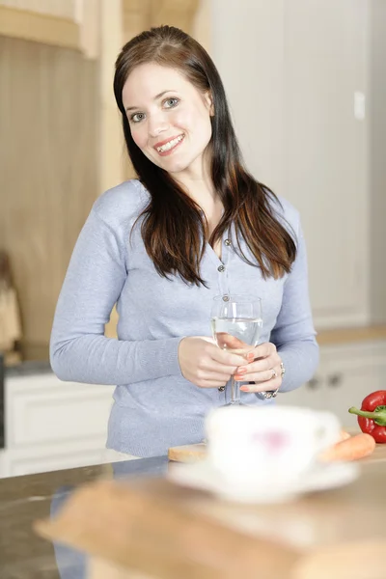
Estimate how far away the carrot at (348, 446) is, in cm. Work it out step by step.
Opposite edges: (322, 453), (373, 451)
Physical size ≈ 5.9 cm
Apparent size = √((373 − 322)² + (453 − 451)²) = 51 px
Focal length ≈ 1500 px
Distance = focal length × physical size / apparent size = 1500 × 5.9 / 51 = 173.5 cm
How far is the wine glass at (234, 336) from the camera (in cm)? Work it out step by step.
Opposite edges: (236, 295), (236, 404)
Physical size ≈ 15.1 cm
Apparent size = 404 − 295 = 109 px
Distance = focal length × physical size / apparent size = 1500 × 15.1 / 109 = 207.8 cm
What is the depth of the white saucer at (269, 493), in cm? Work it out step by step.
Opposite edges: (167, 476), (353, 481)
Physical size ≈ 17.6 cm
Apparent size = √((353 − 167)² + (481 − 476)²) = 186 px
Distance = focal length × physical size / apparent size = 1500 × 17.6 / 186 = 141.9 cm
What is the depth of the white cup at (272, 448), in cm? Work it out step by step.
Opposite edges: (205, 433), (340, 433)
Physical size ≈ 12.3 cm
Apparent size = 340 − 205 = 135 px
Distance = focal length × physical size / apparent size = 1500 × 12.3 / 135 = 136.7 cm
